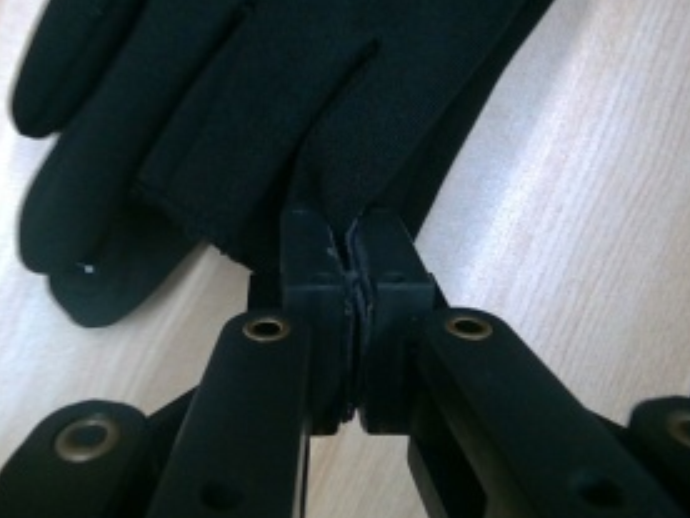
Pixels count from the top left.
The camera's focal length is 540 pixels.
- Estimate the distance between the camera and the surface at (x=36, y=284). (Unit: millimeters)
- Around 141 millimetres.
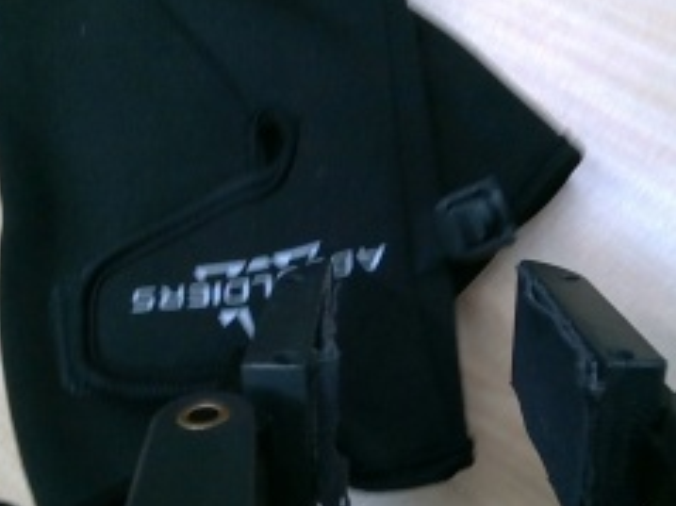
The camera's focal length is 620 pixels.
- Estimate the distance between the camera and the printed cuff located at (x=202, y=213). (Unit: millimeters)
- Around 112 millimetres.
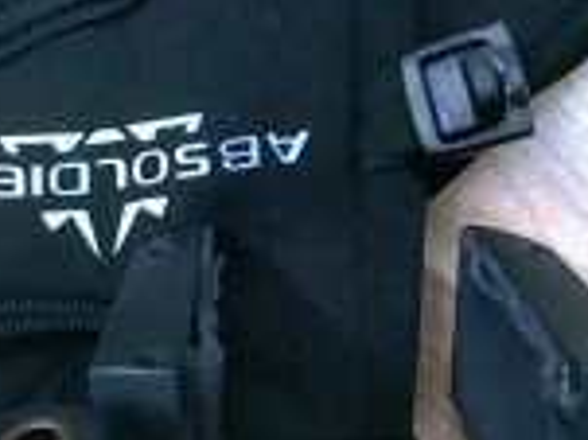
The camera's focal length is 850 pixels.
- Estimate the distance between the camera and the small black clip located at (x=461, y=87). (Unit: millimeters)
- Around 90 millimetres.
